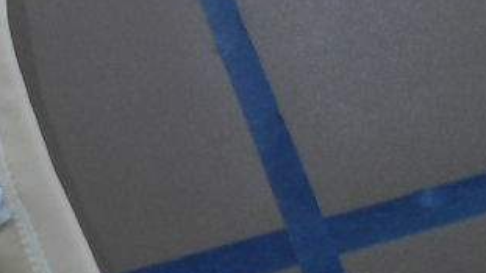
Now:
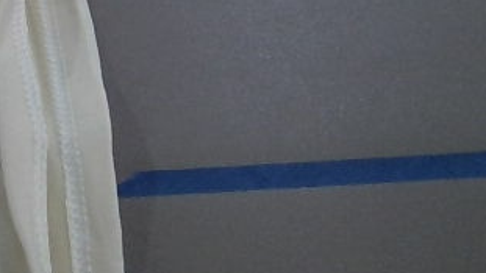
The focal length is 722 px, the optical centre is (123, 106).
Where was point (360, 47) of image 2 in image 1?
out of view
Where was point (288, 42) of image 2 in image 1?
out of view
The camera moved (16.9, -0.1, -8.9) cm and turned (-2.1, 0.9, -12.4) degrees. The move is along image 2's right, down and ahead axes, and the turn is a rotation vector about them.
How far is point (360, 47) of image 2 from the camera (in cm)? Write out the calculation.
Match in image 1: out of view, so can't triangulate
Depth ≈ 29.3 cm
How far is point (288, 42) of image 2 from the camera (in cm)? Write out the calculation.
Match in image 1: out of view, so can't triangulate
Depth ≈ 29.5 cm
